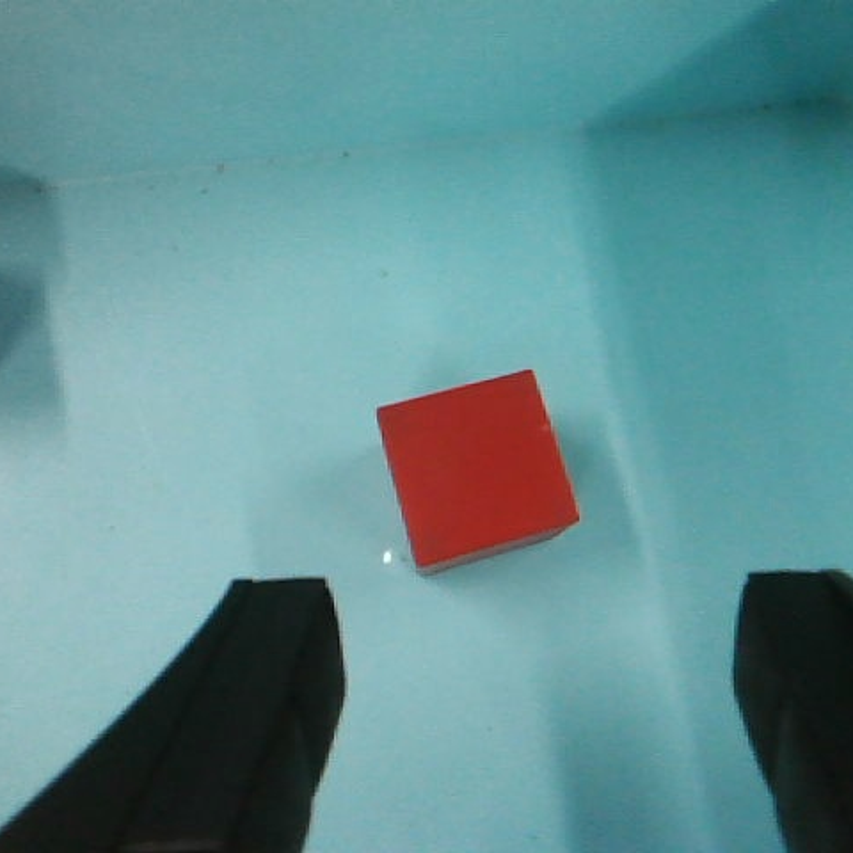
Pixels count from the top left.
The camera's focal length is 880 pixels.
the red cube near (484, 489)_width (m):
0.04
